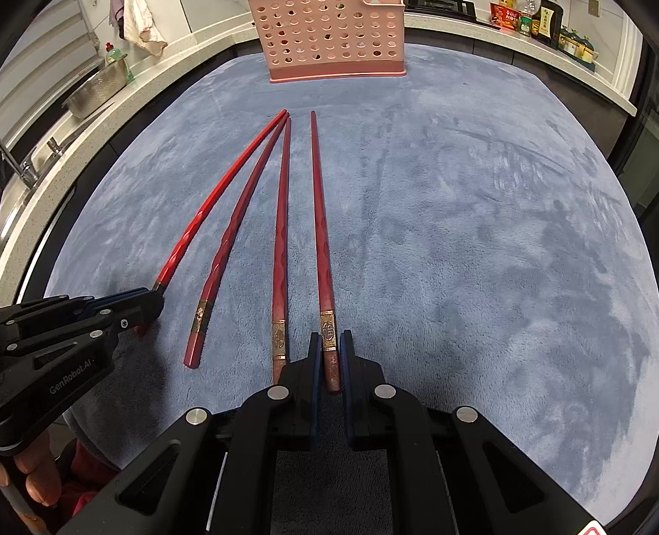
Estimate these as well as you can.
### Based on this photo, what's the distance between point (543, 195) and point (255, 252), in millimetres?
216 millimeters

### Give me the difference in range between point (406, 104) and point (189, 340), the first being farther. Give it in millimetres.
92 millimeters

### closer one? point (398, 310) / point (543, 195)
Point (398, 310)

### Is point (255, 252) out past 70 millimeters from the camera? Reply YES or NO.
YES

